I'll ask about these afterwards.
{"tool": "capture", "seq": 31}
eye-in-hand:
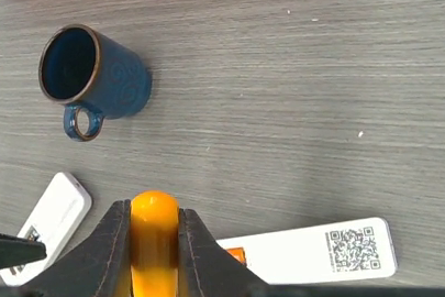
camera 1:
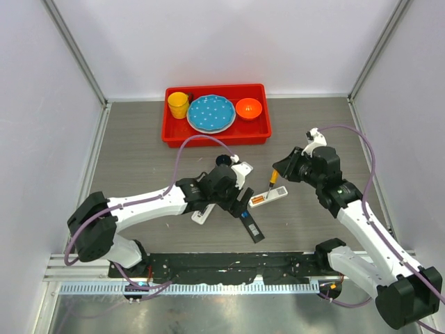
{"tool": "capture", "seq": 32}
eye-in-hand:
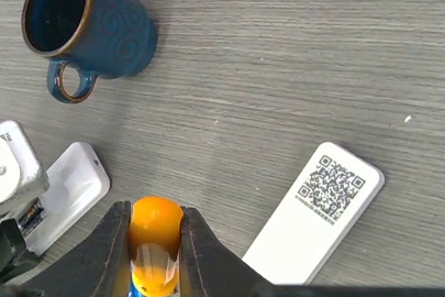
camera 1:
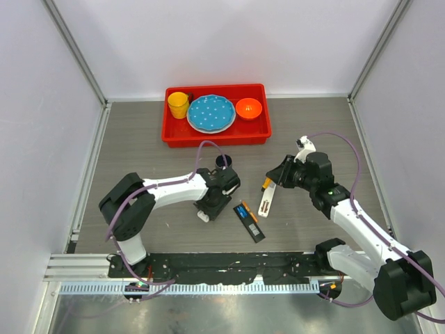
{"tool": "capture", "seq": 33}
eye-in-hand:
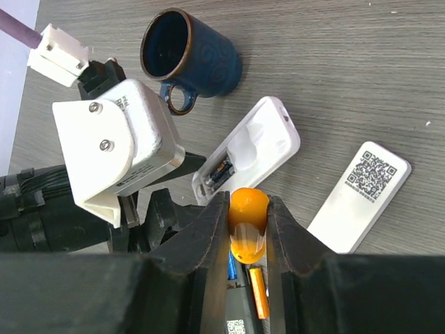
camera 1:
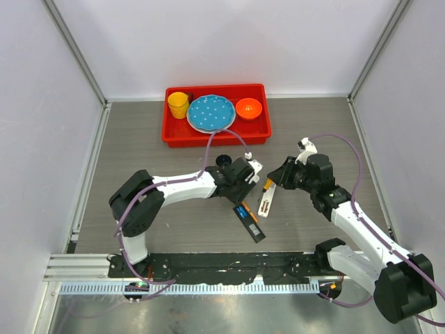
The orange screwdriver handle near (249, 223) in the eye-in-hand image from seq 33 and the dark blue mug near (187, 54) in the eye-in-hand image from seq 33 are 17.7 cm apart.
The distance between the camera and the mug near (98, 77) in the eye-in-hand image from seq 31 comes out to 31.6 cm.
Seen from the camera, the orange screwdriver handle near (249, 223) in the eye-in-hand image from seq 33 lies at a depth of 12.7 cm.
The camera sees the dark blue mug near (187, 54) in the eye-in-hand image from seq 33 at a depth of 25.6 cm.
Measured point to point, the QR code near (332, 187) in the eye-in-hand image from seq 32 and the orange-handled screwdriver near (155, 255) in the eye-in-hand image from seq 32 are 13.1 cm apart.
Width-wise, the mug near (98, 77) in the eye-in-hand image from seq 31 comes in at 7.7 cm.
